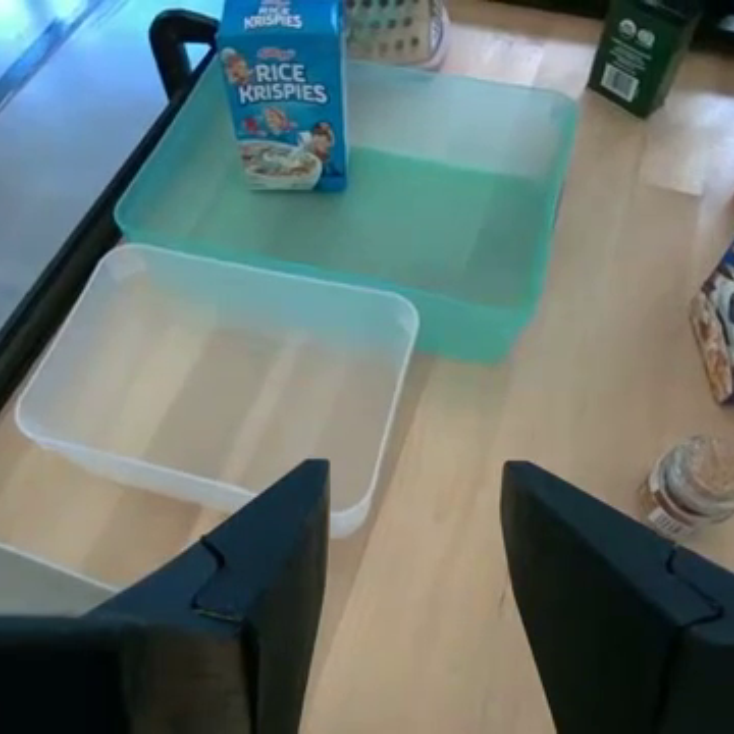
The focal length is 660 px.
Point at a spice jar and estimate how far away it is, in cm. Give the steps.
Location: (698, 488)
Edges: (663, 456), (721, 521)
Apparent size = sqrt((721 - 663)**2 + (521 - 456)**2) = 87 px
Physical size ~ 4.0 cm
Distance from the camera = focal length * physical size / apparent size = 660 * 4.0 / 87 = 30.3 cm
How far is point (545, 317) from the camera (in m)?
0.424
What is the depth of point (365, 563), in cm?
34.9
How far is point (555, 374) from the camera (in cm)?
40.3
